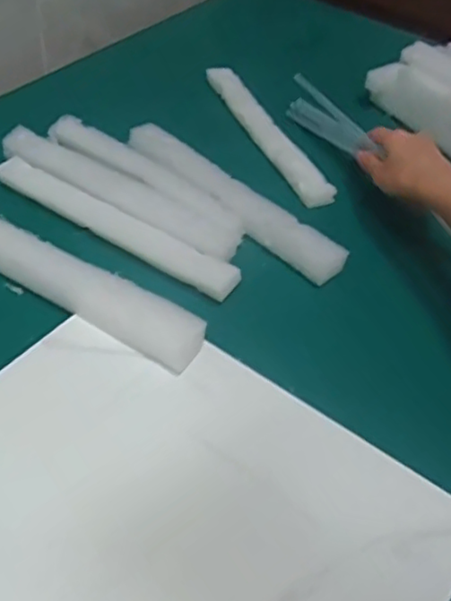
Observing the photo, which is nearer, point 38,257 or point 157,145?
point 38,257

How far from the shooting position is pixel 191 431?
410 millimetres

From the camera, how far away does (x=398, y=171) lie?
53.3cm

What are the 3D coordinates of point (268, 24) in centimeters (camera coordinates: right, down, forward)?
(5.5, -35.7, 84.2)

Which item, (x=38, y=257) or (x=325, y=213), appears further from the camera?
(x=325, y=213)

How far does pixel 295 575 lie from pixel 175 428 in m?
0.115

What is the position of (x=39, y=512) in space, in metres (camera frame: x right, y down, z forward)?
(-0.106, 0.121, 0.365)

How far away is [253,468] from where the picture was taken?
39.3 centimetres

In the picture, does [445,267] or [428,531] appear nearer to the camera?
[428,531]

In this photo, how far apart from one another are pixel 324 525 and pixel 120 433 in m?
0.135

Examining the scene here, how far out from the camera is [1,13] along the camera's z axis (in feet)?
2.292

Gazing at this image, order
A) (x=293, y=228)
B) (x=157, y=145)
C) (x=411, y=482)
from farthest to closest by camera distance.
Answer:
(x=157, y=145) > (x=293, y=228) > (x=411, y=482)

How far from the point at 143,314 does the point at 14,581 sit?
0.603 feet

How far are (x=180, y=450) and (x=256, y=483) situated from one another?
5.2 cm

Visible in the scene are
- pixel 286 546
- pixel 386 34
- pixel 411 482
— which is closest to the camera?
pixel 286 546

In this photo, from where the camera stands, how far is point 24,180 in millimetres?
559

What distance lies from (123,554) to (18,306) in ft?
0.692

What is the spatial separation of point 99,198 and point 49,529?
28.5cm

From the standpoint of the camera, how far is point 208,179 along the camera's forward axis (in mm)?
572

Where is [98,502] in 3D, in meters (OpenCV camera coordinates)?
(-0.074, 0.118, 0.373)

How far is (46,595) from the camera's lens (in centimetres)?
33.2

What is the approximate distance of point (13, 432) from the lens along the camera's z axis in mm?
394

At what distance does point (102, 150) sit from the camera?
1.893 feet
